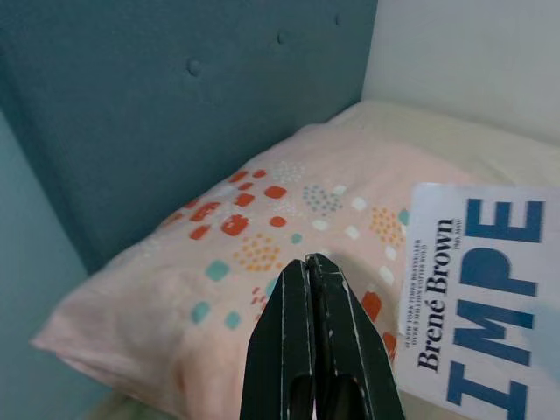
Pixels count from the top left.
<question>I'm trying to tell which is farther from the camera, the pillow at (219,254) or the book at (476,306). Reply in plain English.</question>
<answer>Of the pair the pillow at (219,254) and the book at (476,306), the one farther out is the pillow.</answer>
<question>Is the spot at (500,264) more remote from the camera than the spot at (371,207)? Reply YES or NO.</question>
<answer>NO</answer>
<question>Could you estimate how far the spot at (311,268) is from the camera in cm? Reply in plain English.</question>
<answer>In this image, the depth of the spot at (311,268) is roughly 10.0 cm.</answer>
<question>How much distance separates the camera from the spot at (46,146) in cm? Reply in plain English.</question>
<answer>Measured from the camera, the spot at (46,146) is 38.0 cm away.</answer>
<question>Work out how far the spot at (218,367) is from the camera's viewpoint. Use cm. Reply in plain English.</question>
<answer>Measured from the camera, the spot at (218,367) is 33.8 cm away.</answer>
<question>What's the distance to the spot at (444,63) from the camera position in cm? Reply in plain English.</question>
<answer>From the lens, the spot at (444,63) is about 88.2 cm away.</answer>
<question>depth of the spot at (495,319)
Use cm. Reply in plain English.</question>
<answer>The distance between the lens and the spot at (495,319) is 19.7 cm.</answer>
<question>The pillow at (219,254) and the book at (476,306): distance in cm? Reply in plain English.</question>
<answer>distance from the pillow at (219,254) to the book at (476,306) is roughly 27.2 cm</answer>
